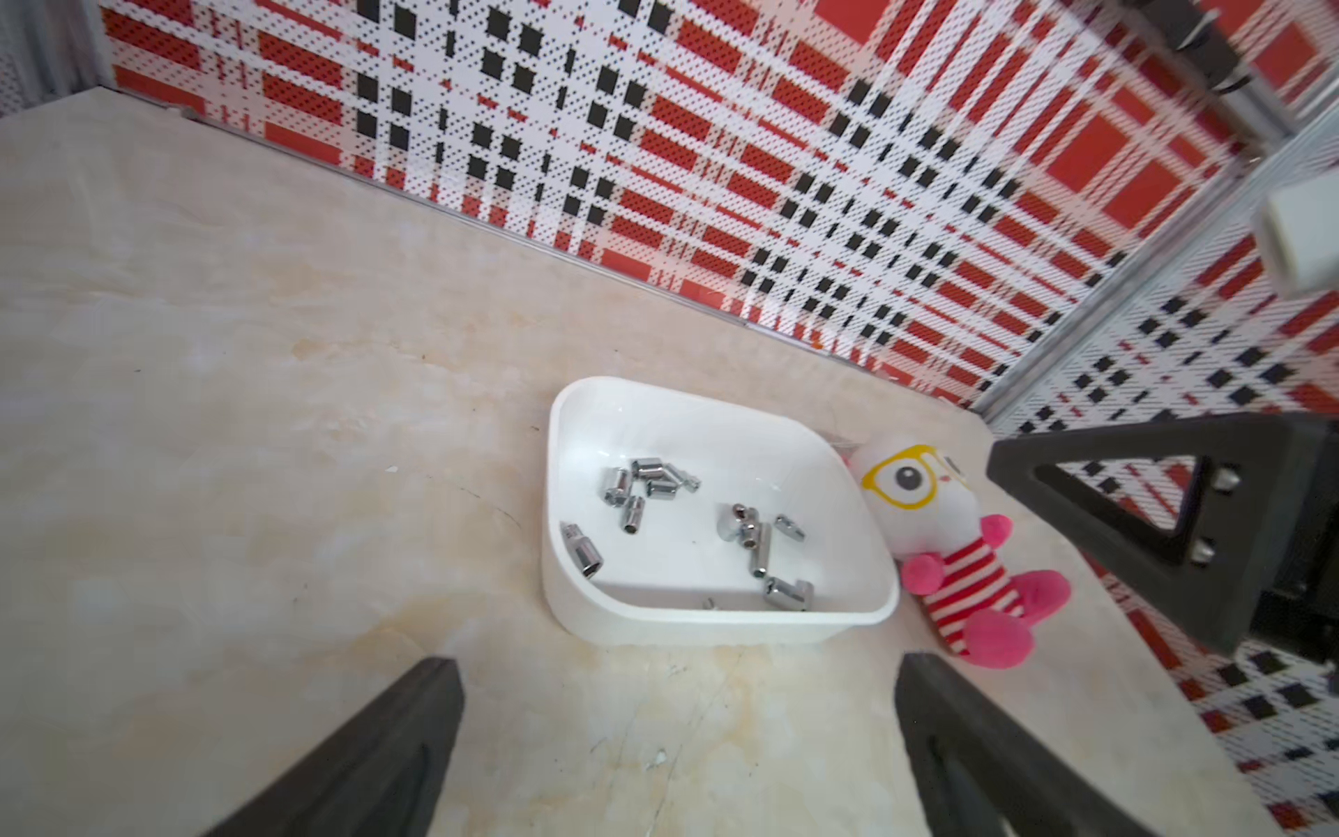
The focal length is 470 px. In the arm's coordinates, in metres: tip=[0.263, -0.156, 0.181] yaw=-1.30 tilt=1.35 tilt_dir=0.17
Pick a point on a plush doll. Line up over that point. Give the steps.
Plush doll: pixel (987, 605)
Spot straight below the gripper: below the image
Error right in the image: about 0.325 m
Error up in the image: about 0.145 m
Image right, in the arm's axes = (cos(yaw), sin(yaw)) = (cos(-1.30), sin(-1.30)) = (0.267, -0.964)
Image up, in the arm's axes = (-sin(yaw), cos(yaw)) = (0.964, 0.267)
Move = error right * image right + error up * image up = 0.325 * (0.267, -0.964) + 0.145 * (0.964, 0.267) = (0.227, -0.275) m
Goal = tip + move = (0.263, -0.156) + (0.227, -0.275) = (0.490, -0.431) m
Length of the move = sqrt(0.227^2 + (-0.275)^2) = 0.357 m
Lined up to begin with (within 0.02 m)? 0.357 >= 0.02, so no
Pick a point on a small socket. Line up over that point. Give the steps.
Small socket: pixel (634, 503)
Spot straight below the gripper: below the image
Error right in the image: about 0.044 m
Error up in the image: about 0.180 m
Image right, in the arm's axes = (cos(yaw), sin(yaw)) = (cos(-1.30), sin(-1.30)) = (0.267, -0.964)
Image up, in the arm's axes = (-sin(yaw), cos(yaw)) = (0.964, 0.267)
Move = error right * image right + error up * image up = 0.044 * (0.267, -0.964) + 0.180 * (0.964, 0.267) = (0.185, 0.006) m
Goal = tip + move = (0.263, -0.156) + (0.185, 0.006) = (0.448, -0.150) m
Length of the move = sqrt(0.185^2 + 0.006^2) = 0.185 m
Lined up to begin with (within 0.02 m)? 0.185 >= 0.02, so no
